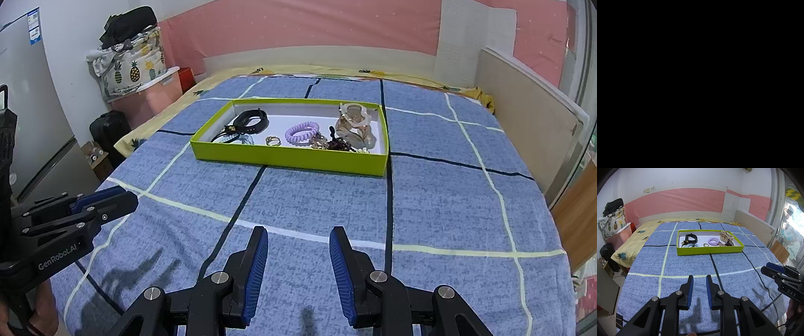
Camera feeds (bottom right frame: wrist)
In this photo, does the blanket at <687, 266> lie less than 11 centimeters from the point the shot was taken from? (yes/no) No
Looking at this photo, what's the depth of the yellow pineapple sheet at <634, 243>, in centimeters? 75.0 centimeters or so.
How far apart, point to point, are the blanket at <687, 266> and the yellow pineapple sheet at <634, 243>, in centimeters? I get 95.6 centimeters.
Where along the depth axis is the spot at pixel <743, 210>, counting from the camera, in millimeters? Approximately 1144 millimeters.
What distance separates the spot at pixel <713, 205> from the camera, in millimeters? The camera is 1257 millimeters from the spot at pixel <713, 205>.
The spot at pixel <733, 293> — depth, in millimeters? It's roughly 179 millimeters from the lens.
